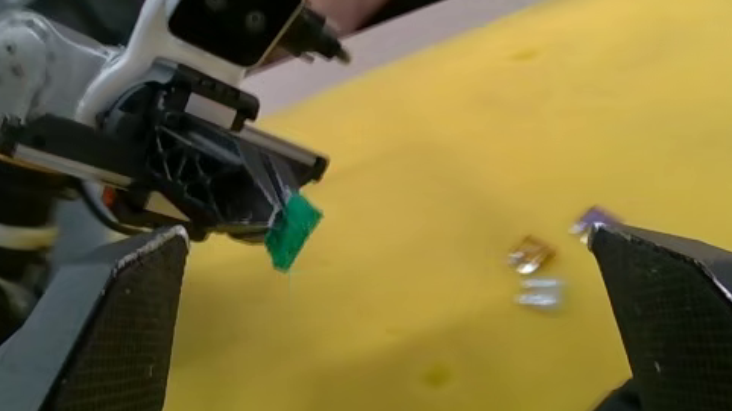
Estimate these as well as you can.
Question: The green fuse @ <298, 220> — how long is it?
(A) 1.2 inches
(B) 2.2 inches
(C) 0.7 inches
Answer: C

